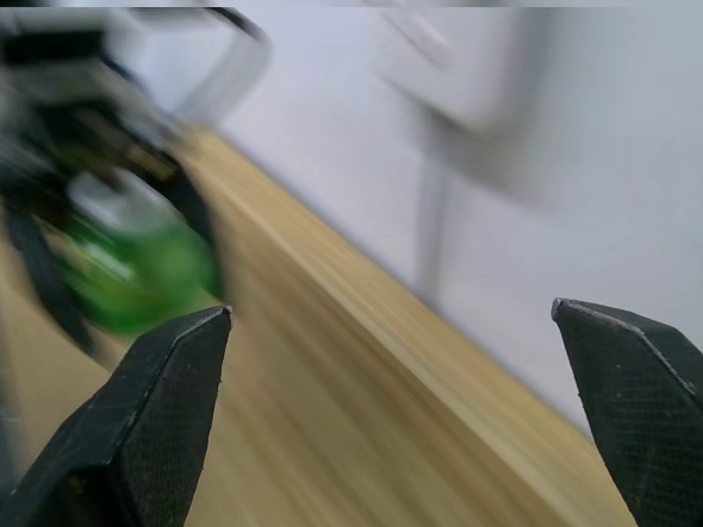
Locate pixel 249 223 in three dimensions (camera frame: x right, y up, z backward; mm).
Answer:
(-100, 39, -460)

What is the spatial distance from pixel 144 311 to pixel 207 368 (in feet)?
0.32

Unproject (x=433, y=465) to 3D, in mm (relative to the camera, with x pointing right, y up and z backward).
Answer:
(48, -119, -269)

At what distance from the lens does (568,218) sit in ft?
0.80

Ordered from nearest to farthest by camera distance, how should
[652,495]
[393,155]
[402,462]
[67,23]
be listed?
[652,495], [67,23], [402,462], [393,155]

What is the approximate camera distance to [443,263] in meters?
0.35

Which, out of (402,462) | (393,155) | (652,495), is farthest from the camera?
(393,155)

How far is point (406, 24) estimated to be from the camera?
0.24 m

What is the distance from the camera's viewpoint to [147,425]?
6.3cm

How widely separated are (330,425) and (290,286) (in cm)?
13.4

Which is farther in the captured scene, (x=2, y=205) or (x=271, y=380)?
(x=271, y=380)

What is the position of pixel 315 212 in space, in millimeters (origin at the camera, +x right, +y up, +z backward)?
(-38, 53, -494)

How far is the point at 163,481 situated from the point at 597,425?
2.99 inches

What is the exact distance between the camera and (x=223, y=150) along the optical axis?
0.58 metres

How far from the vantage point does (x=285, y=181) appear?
1.731 ft

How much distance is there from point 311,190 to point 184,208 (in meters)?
0.30

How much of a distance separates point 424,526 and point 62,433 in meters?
0.23

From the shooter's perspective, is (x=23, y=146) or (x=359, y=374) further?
(x=359, y=374)

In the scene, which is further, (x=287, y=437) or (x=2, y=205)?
(x=287, y=437)

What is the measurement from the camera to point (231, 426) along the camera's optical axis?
288 mm

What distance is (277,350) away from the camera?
1.098ft

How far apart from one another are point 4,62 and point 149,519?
0.17 m

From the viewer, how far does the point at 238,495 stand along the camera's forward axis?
25.6 centimetres
